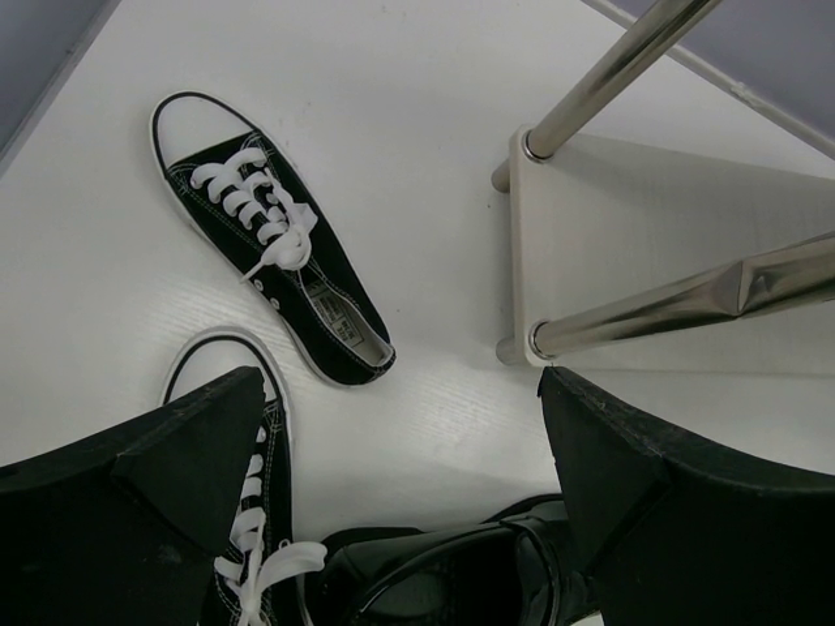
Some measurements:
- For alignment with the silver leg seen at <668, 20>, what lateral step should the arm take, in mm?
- 137 millimetres to the right.
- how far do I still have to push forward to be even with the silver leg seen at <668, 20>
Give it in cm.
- About 20.8 centimetres.
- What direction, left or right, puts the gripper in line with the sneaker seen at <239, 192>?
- Confirmed: left.
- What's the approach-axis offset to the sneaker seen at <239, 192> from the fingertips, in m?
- 0.195 metres along the approach axis.
